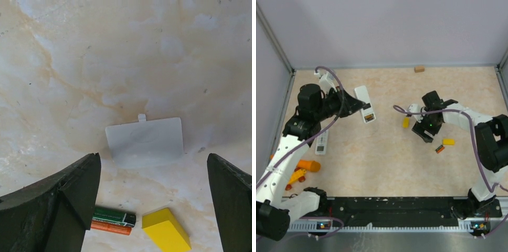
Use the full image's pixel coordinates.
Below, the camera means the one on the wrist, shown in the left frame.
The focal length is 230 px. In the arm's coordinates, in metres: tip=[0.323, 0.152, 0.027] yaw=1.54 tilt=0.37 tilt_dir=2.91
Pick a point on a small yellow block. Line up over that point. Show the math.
Small yellow block: at (167, 228)
Where the gripper would land: (151, 149)
Gap right in the image ≈ 0.012 m
Gap up in the image ≈ -0.074 m
Image right, in the arm's axes = (cos(yaw), sin(yaw)) = (cos(1.54), sin(1.54)) = (0.031, 1.000)
Image up, in the arm's axes = (-sin(yaw), cos(yaw)) = (-1.000, 0.031)
Move = gap right × image right + gap up × image up = 0.012 × (0.031, 1.000) + (-0.074) × (-1.000, 0.031) = (0.074, 0.010) m
Target = tip + move = (0.323, 0.152) + (0.074, 0.010) = (0.397, 0.162) m
Distance to move = √(0.074² + 0.010²) = 0.075 m
Already lined up (within 0.02 m)? 0.075 ≥ 0.02, so no
